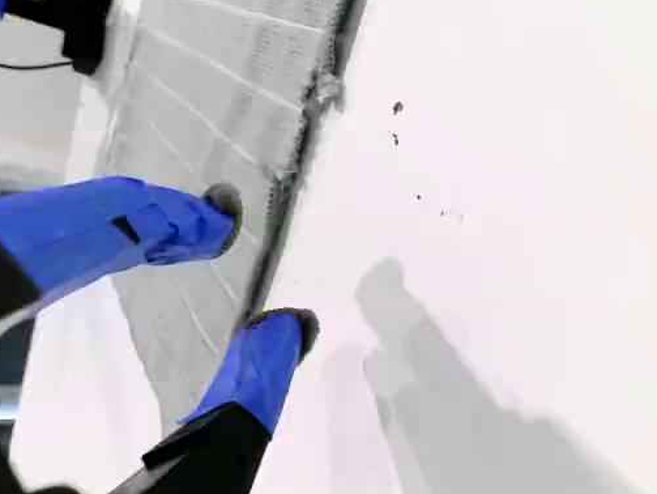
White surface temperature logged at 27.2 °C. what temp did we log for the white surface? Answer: The white surface was logged at 27.2 °C.
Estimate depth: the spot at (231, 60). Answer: The spot at (231, 60) sits about 25.9cm away.
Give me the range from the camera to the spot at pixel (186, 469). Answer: 8.5cm.
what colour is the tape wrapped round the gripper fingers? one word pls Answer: Blue
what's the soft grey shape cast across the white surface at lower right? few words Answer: the gripper's shadow
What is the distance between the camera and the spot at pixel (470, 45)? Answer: 13.4cm.
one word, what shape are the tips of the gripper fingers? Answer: Rounded
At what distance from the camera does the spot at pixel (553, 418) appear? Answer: It's about 10.0cm away.
